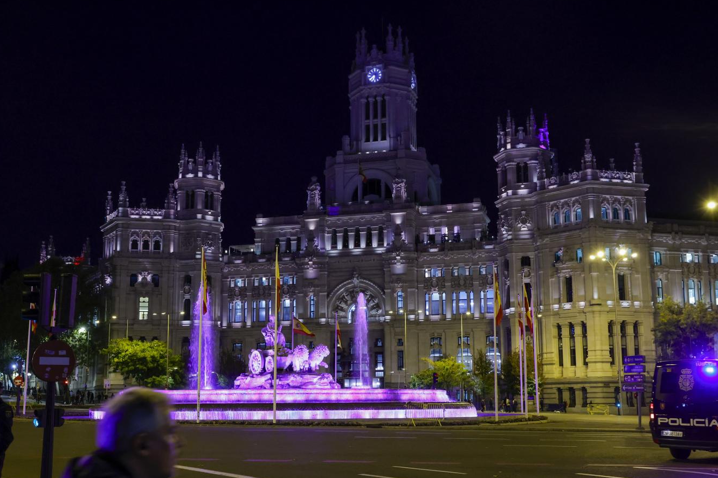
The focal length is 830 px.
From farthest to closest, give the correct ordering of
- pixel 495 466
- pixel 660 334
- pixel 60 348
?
1. pixel 660 334
2. pixel 495 466
3. pixel 60 348

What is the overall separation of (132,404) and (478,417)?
166ft

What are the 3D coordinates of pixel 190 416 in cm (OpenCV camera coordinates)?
(-1023, 1078, 5016)

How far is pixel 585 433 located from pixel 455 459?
17.7m

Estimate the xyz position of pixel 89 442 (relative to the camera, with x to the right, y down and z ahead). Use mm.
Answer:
(-9666, 7305, 29720)

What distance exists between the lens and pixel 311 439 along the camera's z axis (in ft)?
105

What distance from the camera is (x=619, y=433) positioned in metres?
38.9

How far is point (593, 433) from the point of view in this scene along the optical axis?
38.3 meters

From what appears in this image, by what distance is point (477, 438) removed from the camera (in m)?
32.4

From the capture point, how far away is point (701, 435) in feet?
76.8

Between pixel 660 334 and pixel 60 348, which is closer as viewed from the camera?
pixel 60 348

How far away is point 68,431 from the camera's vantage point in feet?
124

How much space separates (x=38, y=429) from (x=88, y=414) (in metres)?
21.7

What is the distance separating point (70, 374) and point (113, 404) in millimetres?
11874

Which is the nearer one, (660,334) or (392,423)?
(392,423)

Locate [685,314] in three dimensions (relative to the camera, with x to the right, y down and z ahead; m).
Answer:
(29.04, 6.71, 72.95)

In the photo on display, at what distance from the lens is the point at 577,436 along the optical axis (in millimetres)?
34946

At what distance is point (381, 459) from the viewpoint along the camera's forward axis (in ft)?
74.9

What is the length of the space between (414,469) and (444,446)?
8258 mm

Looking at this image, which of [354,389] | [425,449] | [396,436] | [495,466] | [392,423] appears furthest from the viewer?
[354,389]

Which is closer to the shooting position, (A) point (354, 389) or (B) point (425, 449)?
(B) point (425, 449)

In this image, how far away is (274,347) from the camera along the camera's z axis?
4993cm

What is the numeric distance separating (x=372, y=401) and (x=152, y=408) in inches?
1969
